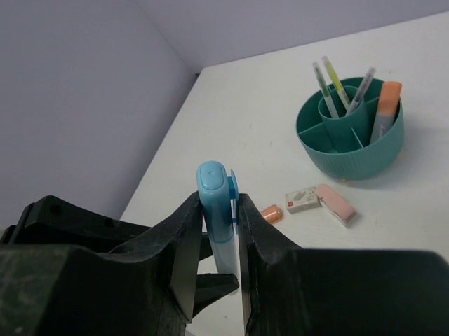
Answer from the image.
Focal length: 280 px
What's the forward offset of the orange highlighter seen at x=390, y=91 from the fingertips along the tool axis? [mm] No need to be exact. About 233 mm.
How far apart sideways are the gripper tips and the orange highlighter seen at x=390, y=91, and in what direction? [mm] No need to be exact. Right: 219 mm.
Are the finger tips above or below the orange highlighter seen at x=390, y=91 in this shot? Below.
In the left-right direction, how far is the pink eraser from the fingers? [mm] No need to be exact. Right: 154 mm.
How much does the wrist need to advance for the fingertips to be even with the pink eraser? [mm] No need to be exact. About 144 mm.
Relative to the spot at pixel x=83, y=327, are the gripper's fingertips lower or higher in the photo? Higher.
